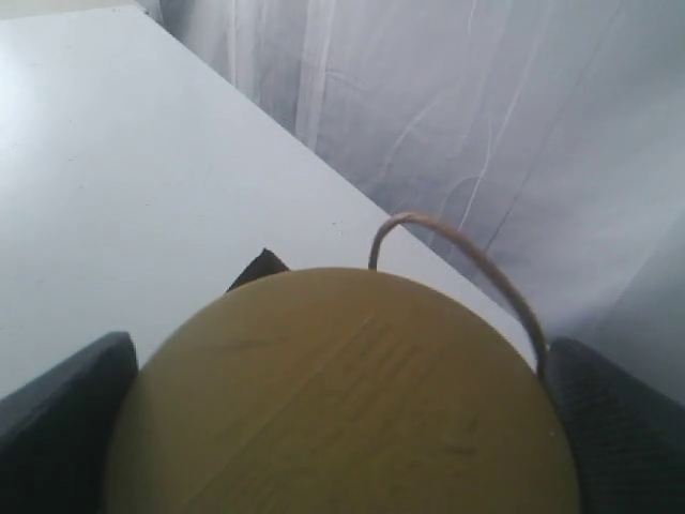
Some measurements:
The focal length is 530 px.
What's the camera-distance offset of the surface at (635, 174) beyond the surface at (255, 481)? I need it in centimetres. It's 47.3 cm deeper.
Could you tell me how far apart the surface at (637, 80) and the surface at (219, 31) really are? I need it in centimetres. ~79.7 cm
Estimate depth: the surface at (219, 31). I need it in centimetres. Estimated at 105.2 cm.
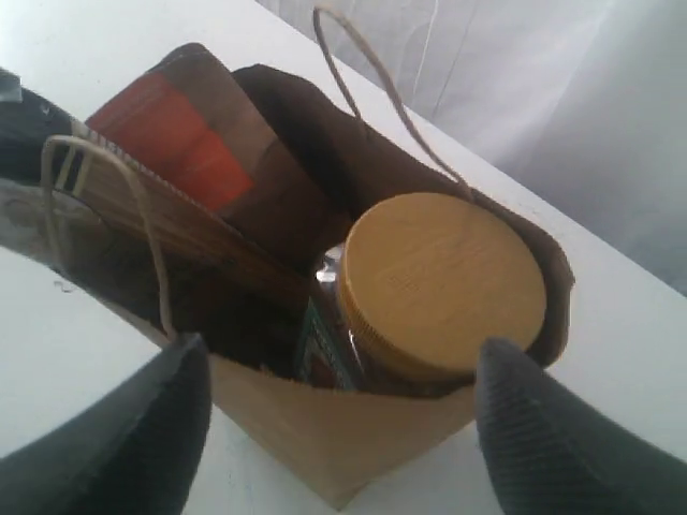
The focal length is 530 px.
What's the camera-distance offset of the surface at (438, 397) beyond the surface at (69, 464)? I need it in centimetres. It's 15.0 cm deeper.
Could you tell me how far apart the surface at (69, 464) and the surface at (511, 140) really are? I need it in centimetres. ~73.8 cm
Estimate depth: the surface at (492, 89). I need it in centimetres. Estimated at 73.0 cm.
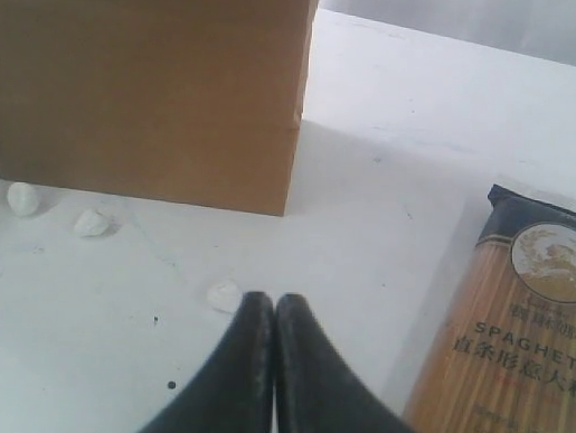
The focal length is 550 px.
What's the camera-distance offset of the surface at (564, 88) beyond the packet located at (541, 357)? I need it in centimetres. It's 30.8 cm deeper.
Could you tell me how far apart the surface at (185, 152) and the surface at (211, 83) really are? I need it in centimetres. ~5.8 cm
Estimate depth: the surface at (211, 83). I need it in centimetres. Estimated at 32.1 cm.
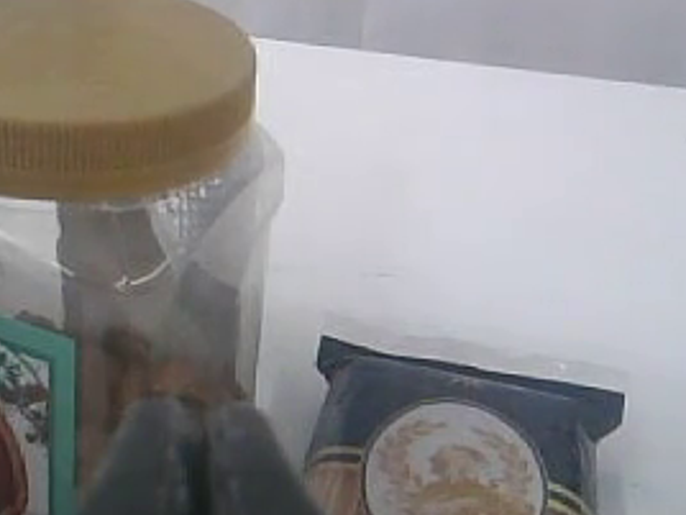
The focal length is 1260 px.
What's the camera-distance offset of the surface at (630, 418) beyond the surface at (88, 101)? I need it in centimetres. It's 19.7 cm deeper.
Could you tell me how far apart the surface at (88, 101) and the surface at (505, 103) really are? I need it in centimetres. ~46.2 cm
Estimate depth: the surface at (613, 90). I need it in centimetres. Estimated at 73.8 cm.
